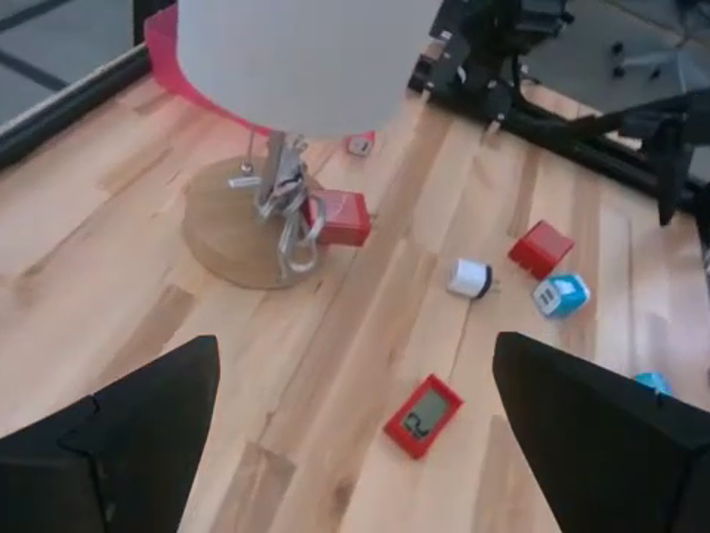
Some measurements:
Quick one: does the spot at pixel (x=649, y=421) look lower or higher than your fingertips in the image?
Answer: The spot at pixel (x=649, y=421) is lower in the image.
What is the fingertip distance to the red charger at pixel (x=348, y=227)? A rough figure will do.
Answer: 317 millimeters away.
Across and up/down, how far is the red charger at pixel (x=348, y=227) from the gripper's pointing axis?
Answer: Go 14 millimeters right and 52 millimeters down.
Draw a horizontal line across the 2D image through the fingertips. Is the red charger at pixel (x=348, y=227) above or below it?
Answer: In the 2D image, the red charger at pixel (x=348, y=227) is above the fingertips.
